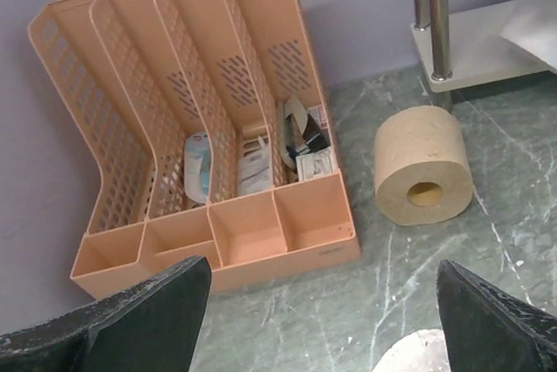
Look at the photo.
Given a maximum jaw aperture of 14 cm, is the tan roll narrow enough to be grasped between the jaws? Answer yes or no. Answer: Yes
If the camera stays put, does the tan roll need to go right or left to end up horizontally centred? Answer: left
